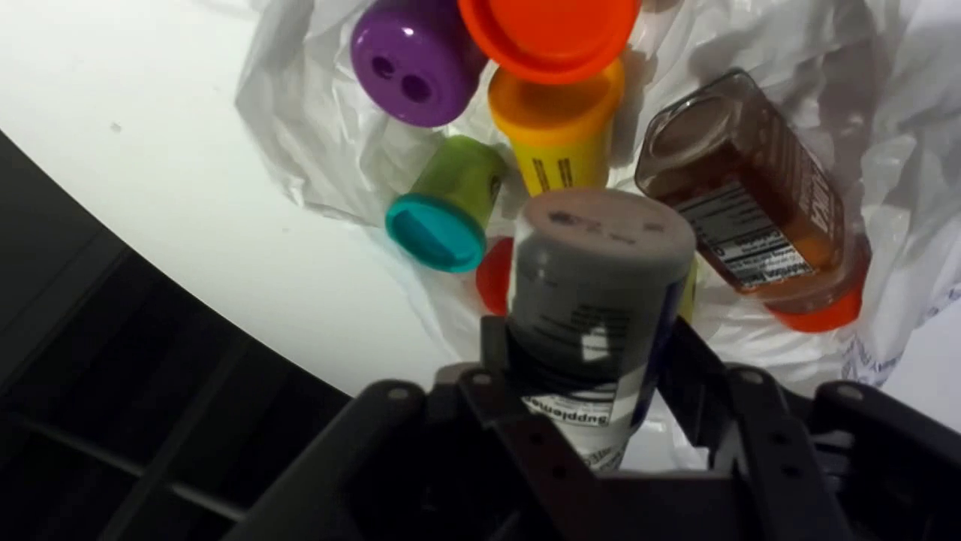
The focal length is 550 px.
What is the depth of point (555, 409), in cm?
14.8
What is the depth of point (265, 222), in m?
0.45
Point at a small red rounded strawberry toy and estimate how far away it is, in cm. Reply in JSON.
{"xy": [494, 274], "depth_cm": 31.1}
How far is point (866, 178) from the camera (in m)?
0.19
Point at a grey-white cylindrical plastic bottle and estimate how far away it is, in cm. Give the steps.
Pixel: (601, 300)
Edge pixels: (508, 300), (660, 347)
Size in pixels = √((660 − 508)² + (347 − 300)²) = 159 px
Actual size ≈ 4.1 cm
Distance = focal length × actual size / size in pixels = 550 × 4.1 / 159 = 14.2 cm
